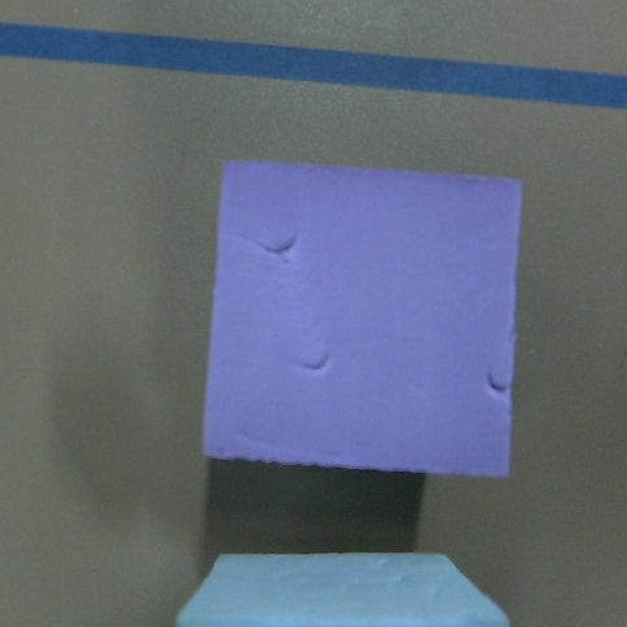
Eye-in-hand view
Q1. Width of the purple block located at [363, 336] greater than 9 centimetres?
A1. No

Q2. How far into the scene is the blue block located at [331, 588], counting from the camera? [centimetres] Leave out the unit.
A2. 12.9

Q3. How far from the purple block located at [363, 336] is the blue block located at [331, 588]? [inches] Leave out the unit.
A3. 2.2

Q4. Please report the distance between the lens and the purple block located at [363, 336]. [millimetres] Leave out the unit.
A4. 121

